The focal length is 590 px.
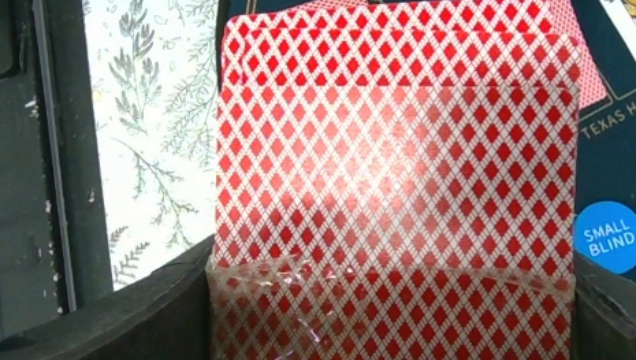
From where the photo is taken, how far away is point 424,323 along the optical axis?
10.0 centimetres

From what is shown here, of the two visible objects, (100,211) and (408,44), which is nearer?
(408,44)

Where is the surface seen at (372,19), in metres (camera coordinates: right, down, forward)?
(0.010, -0.029, 0.107)

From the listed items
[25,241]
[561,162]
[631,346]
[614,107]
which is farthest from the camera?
[25,241]

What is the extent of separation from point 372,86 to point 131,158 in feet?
1.210

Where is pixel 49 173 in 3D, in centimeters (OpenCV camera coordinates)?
(-19.2, -0.5, 45.1)

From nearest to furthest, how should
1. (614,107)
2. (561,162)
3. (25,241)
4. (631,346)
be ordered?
1. (631,346)
2. (561,162)
3. (614,107)
4. (25,241)

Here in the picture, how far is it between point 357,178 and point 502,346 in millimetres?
38

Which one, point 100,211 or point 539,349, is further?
point 100,211

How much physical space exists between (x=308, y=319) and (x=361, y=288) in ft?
0.036

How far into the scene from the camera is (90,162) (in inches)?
17.69

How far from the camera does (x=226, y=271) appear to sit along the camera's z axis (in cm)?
10.9

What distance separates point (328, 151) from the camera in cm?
10.5

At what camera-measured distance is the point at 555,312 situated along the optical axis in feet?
0.314

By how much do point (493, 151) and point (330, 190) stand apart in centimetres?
2.9

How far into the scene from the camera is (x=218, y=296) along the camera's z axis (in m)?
0.111

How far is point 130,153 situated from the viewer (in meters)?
0.446

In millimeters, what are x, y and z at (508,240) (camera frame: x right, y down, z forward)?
(32, 10, 98)

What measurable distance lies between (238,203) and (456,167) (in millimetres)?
39

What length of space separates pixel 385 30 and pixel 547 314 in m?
0.057

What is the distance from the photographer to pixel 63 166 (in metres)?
0.452

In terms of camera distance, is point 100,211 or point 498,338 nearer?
point 498,338

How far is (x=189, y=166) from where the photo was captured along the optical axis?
0.438m
